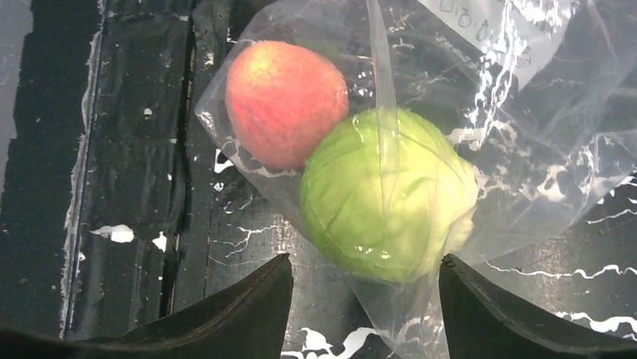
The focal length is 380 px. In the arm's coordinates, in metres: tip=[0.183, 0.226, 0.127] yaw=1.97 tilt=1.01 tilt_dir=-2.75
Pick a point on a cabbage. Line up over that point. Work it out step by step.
Cabbage: at (387, 205)
Where the gripper would land: (364, 262)
Offset right in the image ≈ 0.011 m
Offset up in the image ≈ 0.026 m
Image right, in the arm's axes = (cos(yaw), sin(yaw)) = (cos(1.97), sin(1.97)) = (-0.389, 0.921)
Image up, in the arm's axes = (-sin(yaw), cos(yaw)) = (-0.921, -0.389)
Move = offset right * image right + offset up * image up = 0.011 * (-0.389, 0.921) + 0.026 * (-0.921, -0.389) = (-0.028, 0.000) m
Target = tip + move = (0.183, 0.226) + (-0.028, 0.000) = (0.155, 0.226) m
Distance to move = sqrt((-0.028)^2 + 0.000^2) = 0.028 m
Lined up before the move (within 0.02 m)? 0.028 >= 0.02, so no
